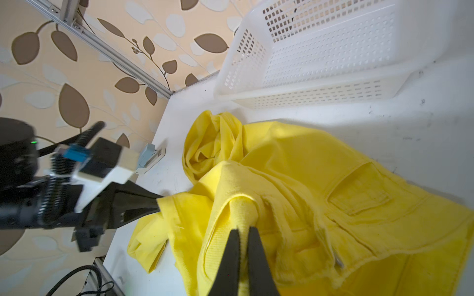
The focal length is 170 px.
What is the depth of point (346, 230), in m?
0.189
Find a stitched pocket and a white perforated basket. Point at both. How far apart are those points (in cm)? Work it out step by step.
Stitched pocket: pixel (359, 193), depth ≈ 21.6 cm
White perforated basket: pixel (313, 51), depth ≈ 37.8 cm
Gap across the image ≈ 25.8 cm
Depth gap = 37.8 - 21.6 = 16.2 cm
Straight-line distance = √(gap across the image² + depth gap²) = √(25.8² + 16.2²) = 30.5 cm
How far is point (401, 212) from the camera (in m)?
0.188
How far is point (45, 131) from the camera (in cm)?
59.0
